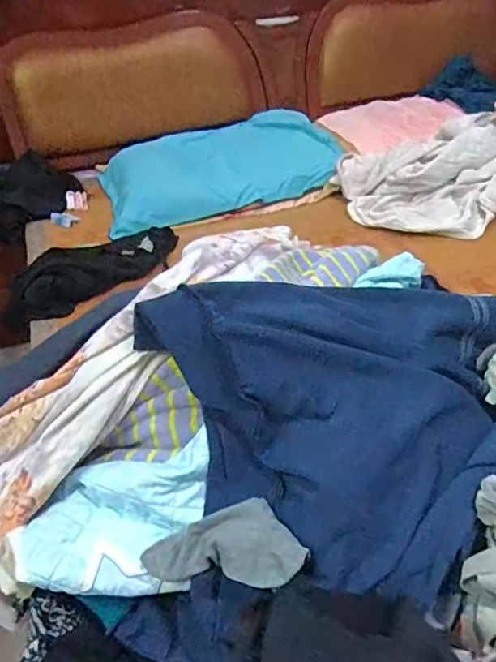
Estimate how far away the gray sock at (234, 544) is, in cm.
61.4
